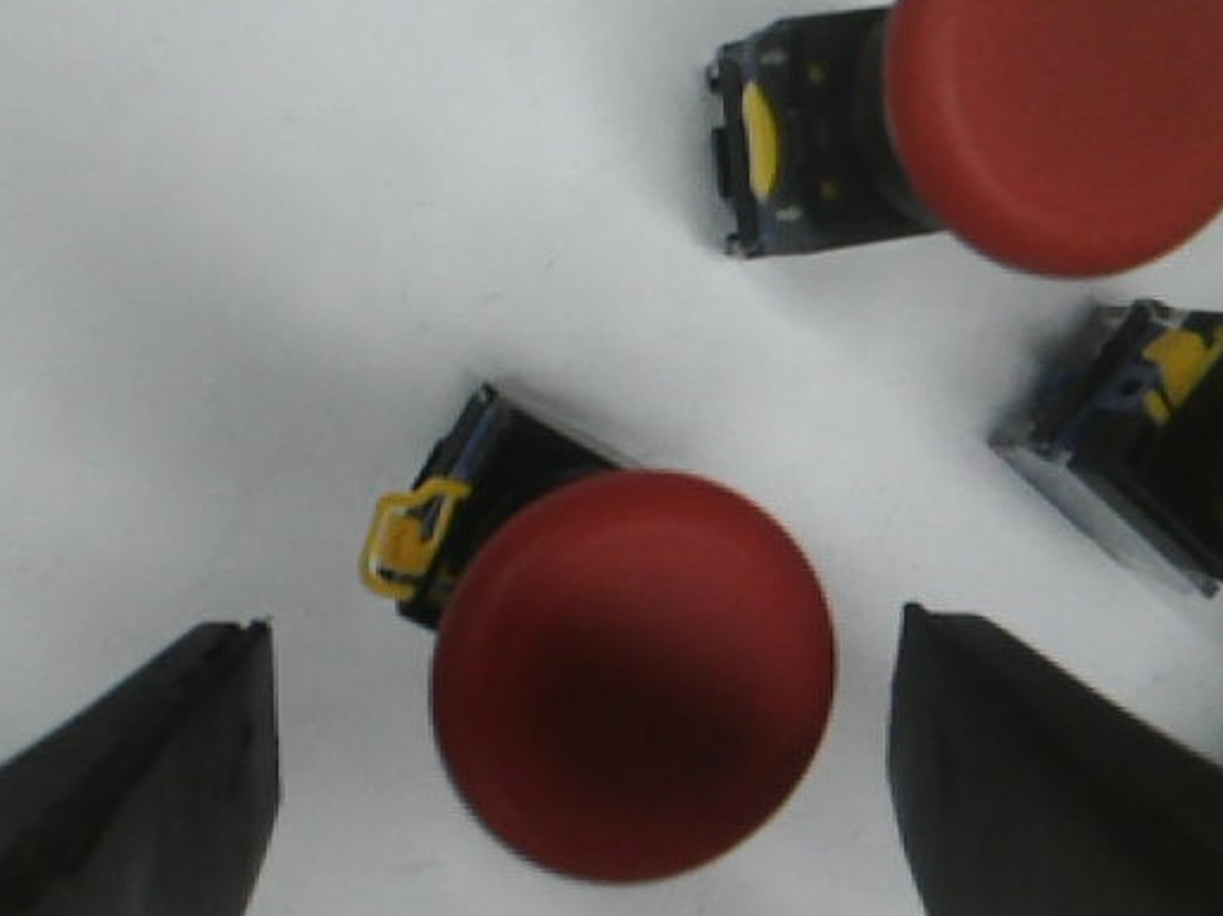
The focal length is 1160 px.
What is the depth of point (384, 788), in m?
0.182
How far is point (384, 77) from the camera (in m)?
0.170
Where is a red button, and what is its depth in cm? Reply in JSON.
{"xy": [631, 674], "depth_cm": 10.6}
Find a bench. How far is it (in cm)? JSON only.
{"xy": [179, 265], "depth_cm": 16.9}
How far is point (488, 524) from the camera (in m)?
0.142
